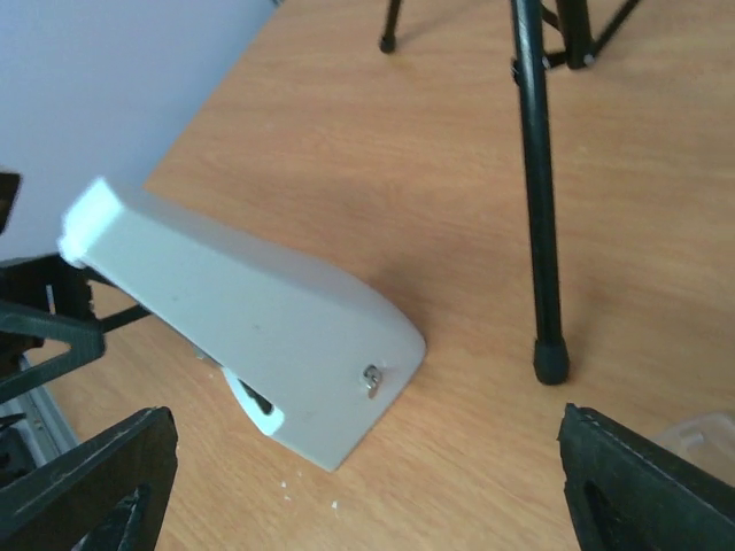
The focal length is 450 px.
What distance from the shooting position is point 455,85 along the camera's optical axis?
41.1 centimetres

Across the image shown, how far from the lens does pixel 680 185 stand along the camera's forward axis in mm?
265

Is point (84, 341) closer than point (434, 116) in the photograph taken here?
Yes

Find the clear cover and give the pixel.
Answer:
[703,443]

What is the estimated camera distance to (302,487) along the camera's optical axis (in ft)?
0.960

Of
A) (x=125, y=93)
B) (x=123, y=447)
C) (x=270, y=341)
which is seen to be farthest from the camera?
(x=125, y=93)

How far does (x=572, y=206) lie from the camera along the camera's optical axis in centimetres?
29.3

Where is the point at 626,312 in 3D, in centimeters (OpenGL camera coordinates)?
(14.4, -2.2, -24.6)

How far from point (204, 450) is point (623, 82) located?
415mm

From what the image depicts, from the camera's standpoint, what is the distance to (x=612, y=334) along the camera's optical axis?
0.801 ft

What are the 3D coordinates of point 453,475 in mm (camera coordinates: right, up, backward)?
(49, -113, -250)

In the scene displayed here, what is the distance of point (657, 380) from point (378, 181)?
0.259 meters

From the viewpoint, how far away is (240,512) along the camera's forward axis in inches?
12.06

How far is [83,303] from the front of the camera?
12.32 inches

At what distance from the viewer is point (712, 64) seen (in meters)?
0.292

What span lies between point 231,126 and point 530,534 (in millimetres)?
560

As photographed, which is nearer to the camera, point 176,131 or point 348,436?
point 348,436

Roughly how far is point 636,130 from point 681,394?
0.576 feet
